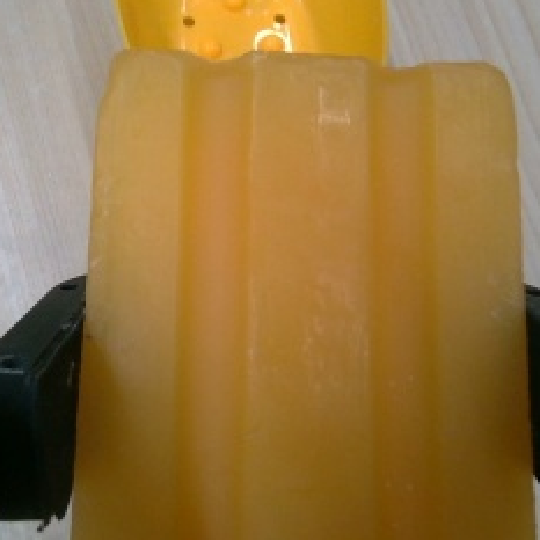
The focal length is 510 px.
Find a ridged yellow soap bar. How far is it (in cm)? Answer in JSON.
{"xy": [297, 300], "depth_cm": 7.2}
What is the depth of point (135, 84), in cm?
7.8
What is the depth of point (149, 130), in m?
0.077
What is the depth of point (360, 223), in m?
0.075
